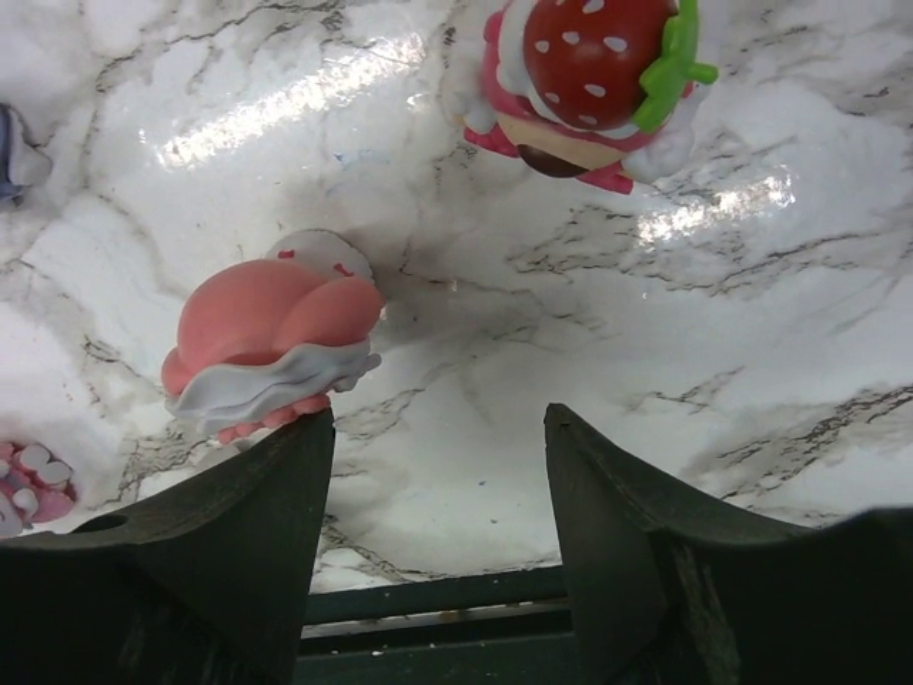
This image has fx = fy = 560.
Question: How far must the arm move sideways so the gripper is aligned with the pink round toy at x=274, y=331? In centimetres, please. Return JSON. Count right as positive.
Answer: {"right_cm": -3.4}

Question: In order to align with the red-pink roundish toy at x=585, y=89, should the arm translate left or right? Return JSON.
Answer: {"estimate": "right"}

Question: Can you tell how far the pink round toy at x=274, y=331 is from the camera? In centimetres, please. Return JSON.
Answer: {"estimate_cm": 12.2}

